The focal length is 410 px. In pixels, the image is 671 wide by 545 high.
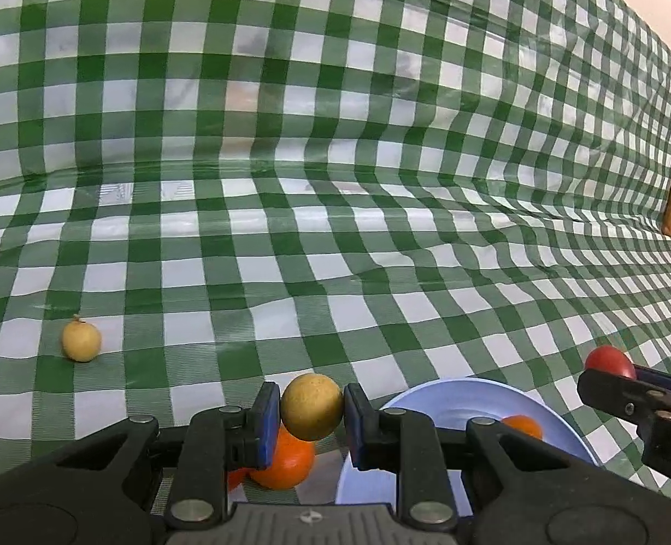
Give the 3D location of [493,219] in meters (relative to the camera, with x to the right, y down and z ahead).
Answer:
(0.197, -0.067, 0.476)

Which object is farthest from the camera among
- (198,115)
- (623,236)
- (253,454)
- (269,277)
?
(623,236)

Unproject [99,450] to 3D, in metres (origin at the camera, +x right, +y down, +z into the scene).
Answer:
(-0.054, 0.040, 0.074)

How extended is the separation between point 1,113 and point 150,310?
0.26 m

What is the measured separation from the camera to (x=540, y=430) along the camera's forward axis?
9.28 inches

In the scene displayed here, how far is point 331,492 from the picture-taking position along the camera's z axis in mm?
207

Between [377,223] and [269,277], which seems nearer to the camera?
[269,277]

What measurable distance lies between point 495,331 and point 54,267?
37.2 centimetres

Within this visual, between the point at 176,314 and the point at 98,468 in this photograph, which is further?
the point at 176,314

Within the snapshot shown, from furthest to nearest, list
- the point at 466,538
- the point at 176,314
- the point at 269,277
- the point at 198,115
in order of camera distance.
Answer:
the point at 198,115, the point at 269,277, the point at 176,314, the point at 466,538

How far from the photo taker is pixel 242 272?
0.32 meters

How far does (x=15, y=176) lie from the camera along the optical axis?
0.31m

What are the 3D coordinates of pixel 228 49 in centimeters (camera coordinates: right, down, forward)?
(-10.1, -21.8, 34.2)

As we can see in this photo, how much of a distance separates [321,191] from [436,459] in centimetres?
36.9

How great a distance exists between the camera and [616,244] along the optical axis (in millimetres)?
585

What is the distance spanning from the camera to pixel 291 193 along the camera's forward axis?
1.333 ft

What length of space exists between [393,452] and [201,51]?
37.8 cm

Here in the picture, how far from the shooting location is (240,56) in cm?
35.2

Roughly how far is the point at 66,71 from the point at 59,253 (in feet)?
0.58

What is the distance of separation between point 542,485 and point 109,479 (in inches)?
3.24

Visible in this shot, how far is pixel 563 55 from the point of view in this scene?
479 millimetres

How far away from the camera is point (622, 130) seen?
23.42 inches

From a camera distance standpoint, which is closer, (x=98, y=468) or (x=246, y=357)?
(x=98, y=468)
